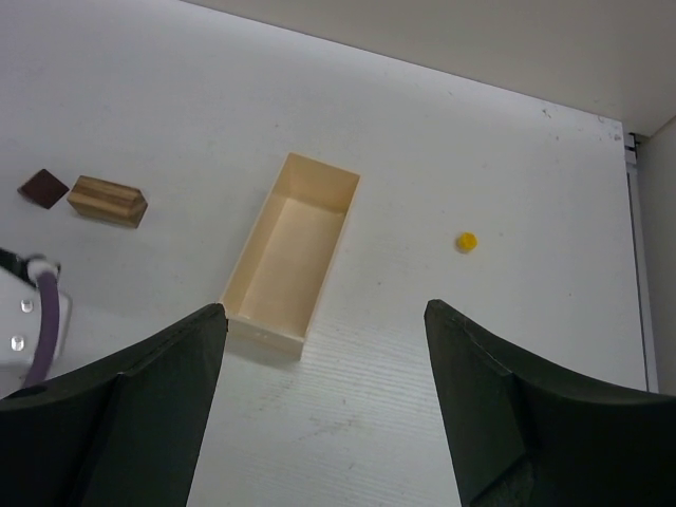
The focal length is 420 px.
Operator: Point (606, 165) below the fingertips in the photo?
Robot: No.
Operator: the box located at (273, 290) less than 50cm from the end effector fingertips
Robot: yes
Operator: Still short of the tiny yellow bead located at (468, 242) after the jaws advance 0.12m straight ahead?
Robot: yes
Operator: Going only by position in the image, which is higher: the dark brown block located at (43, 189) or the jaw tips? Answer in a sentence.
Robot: In the image, the dark brown block located at (43, 189) appears higher than the jaw tips.
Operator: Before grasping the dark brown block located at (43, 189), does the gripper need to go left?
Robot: yes
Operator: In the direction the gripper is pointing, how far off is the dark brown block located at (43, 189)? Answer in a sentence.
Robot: The remaining forward travel before the fingers are even with the dark brown block located at (43, 189) is 23.1cm.
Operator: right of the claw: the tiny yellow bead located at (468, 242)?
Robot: yes
